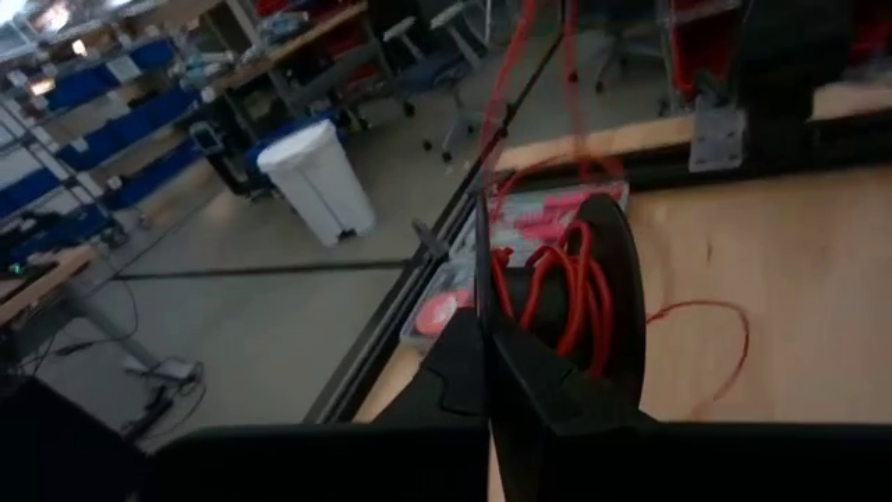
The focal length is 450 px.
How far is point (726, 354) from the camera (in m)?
0.34
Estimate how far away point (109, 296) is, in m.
3.67
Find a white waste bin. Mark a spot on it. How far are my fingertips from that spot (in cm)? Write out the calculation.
Where the fingertips would meet: at (490, 333), depth ≈ 11.0 cm
White waste bin: at (304, 162), depth ≈ 232.0 cm
Ahead = object depth - fingertip depth = 232.0 - 11.0 = 221.0 cm
Right of the fingertips ≈ -75.3 cm
Down from the fingertips ≈ -49.5 cm
Total distance = √(ahead² + right² + down²) = √(221.0² + (-75.3)² + (-49.5)²) = 238.7 cm
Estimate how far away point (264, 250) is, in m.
3.06
